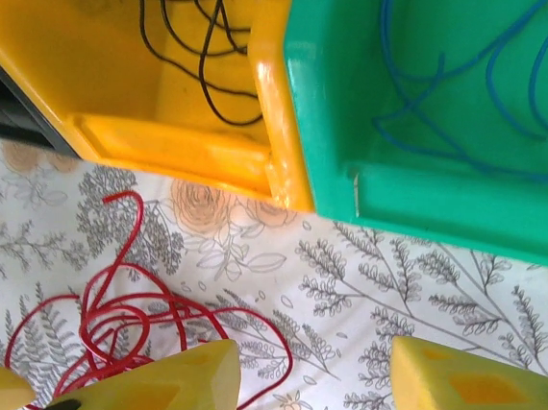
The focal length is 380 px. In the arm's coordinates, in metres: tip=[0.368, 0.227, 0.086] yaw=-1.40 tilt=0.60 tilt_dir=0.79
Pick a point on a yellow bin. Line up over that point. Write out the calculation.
Yellow bin: at (127, 109)
Spot straight below the gripper: (375, 301)
Offset right in the picture ≈ -0.113 m
Offset up in the picture ≈ 0.092 m
Picture right, in the arm's axes = (cos(yaw), sin(yaw)) = (cos(-1.40), sin(-1.40)) = (0.170, -0.985)
Picture up, in the arm's axes = (-sin(yaw), cos(yaw)) = (0.985, 0.170)
Move = offset right × picture right + offset up × picture up = -0.113 × (0.170, -0.985) + 0.092 × (0.985, 0.170) = (0.071, 0.127) m
Target = tip + move = (0.368, 0.227) + (0.071, 0.127) = (0.439, 0.354) m
Distance to move = √(0.071² + 0.127²) = 0.145 m
Already lined up (within 0.02 m)? 0.145 ≥ 0.02, so no
